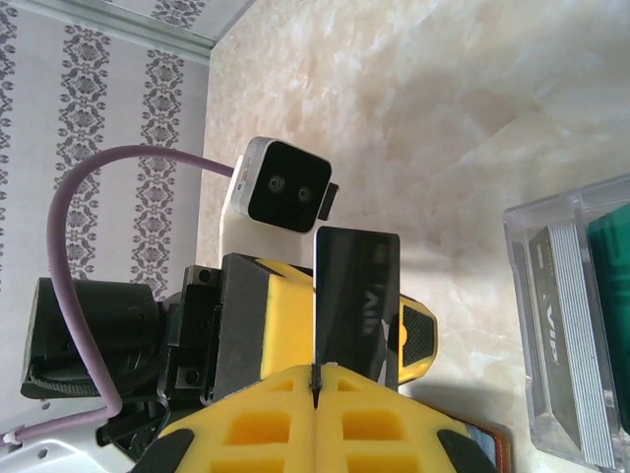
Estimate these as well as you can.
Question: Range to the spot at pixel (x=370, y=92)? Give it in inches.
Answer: 13.1in

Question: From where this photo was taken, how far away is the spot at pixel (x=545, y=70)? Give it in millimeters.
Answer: 209mm

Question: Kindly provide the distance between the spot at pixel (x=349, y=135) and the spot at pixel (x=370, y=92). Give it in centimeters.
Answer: 4.1cm

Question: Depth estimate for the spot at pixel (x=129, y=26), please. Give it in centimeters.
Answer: 69.8cm

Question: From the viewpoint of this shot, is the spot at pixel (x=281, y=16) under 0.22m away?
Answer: no

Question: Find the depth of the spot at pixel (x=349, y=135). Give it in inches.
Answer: 13.9in

